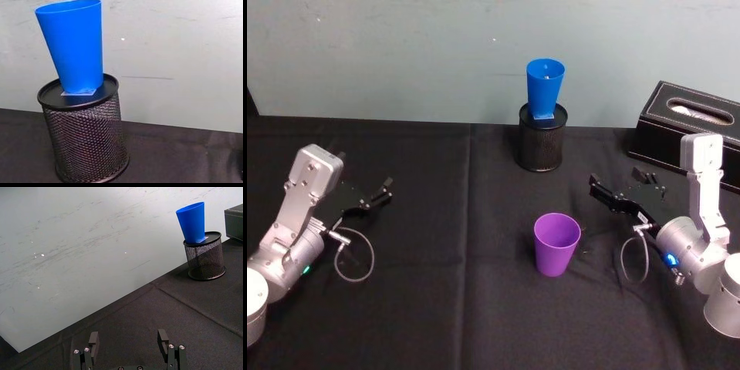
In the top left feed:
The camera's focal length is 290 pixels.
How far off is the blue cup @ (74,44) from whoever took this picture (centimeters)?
26.4 cm.
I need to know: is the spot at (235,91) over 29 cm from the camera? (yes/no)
Yes.
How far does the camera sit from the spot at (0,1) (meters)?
0.736 m.
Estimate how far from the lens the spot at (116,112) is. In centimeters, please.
The depth is 29.2 cm.
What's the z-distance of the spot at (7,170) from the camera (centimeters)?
Its depth is about 34.1 cm.
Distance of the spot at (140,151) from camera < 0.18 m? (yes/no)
No.
